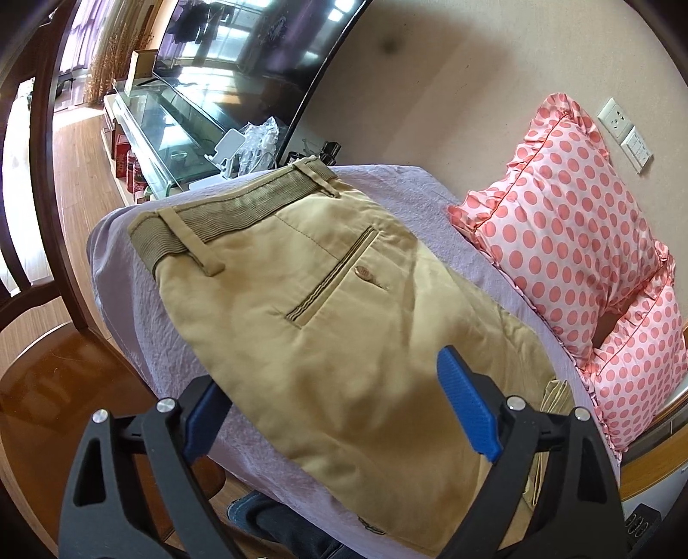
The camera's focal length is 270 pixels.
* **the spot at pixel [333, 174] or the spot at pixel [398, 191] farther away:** spot at pixel [398, 191]
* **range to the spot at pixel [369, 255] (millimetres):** 188
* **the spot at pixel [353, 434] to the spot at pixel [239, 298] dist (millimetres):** 77
